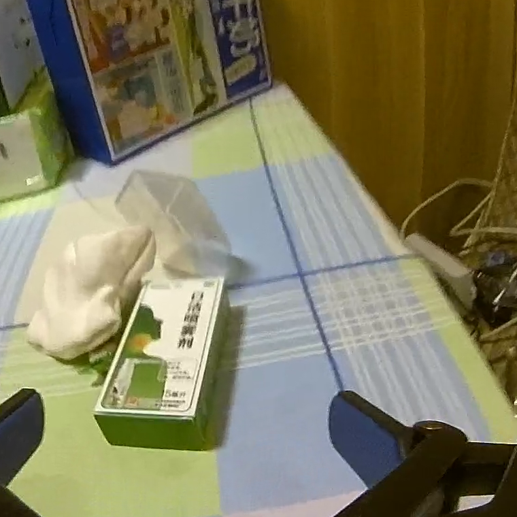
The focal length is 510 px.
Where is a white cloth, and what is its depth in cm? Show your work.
Location: (94, 281)
Edge pixels: (52, 356), (121, 229)
Span in the image = sqrt((121 - 52)^2 + (356 - 229)^2) = 145 px
Real span: about 9.7 cm
Distance = focal length * real span / span in the image = 510 * 9.7 / 145 = 34.1 cm
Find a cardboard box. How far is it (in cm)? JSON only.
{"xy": [151, 41], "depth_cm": 53.7}
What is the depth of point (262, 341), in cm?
32.5
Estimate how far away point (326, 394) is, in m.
0.281
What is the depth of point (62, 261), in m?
0.350
